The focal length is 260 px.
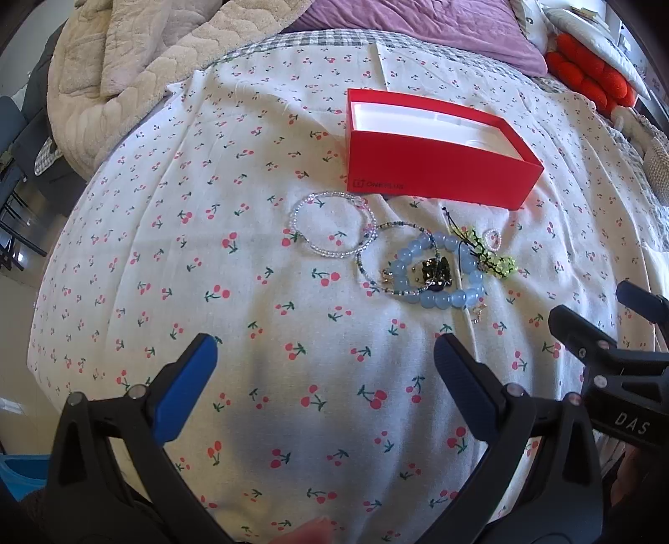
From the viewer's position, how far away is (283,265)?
18.0cm

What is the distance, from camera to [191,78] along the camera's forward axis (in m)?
0.34

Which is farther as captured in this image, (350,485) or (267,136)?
(267,136)

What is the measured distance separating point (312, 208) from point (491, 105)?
0.34 m

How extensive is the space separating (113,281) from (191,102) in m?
0.33

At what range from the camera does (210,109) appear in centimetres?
31.0

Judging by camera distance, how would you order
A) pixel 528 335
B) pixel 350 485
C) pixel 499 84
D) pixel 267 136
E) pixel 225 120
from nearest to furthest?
pixel 350 485
pixel 528 335
pixel 267 136
pixel 225 120
pixel 499 84

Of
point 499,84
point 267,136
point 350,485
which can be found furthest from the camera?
point 499,84

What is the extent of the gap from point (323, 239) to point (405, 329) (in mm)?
86

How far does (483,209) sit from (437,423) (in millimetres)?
182

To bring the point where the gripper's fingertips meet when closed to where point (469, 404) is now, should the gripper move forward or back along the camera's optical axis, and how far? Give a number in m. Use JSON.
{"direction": "back", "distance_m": 0.059}

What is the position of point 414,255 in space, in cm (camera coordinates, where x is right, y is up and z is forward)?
(6.8, 0.6, 18.4)

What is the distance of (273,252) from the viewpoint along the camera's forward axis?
0.18 m

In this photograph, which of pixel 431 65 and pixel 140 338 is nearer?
pixel 140 338

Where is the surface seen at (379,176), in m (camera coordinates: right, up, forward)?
(0.044, 0.068, 0.190)

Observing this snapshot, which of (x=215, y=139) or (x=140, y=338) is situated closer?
(x=140, y=338)

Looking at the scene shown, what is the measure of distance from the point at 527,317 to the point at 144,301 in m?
0.31

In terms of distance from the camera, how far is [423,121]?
20.5cm

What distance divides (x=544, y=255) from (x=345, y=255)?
0.616ft

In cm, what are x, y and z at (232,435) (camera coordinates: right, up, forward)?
(-5.5, -10.4, 12.4)

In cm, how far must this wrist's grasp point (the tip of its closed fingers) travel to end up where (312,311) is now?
3.2

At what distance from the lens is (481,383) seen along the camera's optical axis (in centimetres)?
6.8

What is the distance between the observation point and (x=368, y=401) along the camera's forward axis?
0.440ft

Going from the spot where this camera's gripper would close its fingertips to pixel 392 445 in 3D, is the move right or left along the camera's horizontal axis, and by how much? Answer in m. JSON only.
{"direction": "right", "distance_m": 0.041}

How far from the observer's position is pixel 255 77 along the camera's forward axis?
0.32 m

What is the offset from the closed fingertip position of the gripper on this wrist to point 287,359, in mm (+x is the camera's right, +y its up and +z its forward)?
(-22, -23, 17)

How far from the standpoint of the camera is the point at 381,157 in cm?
17.4
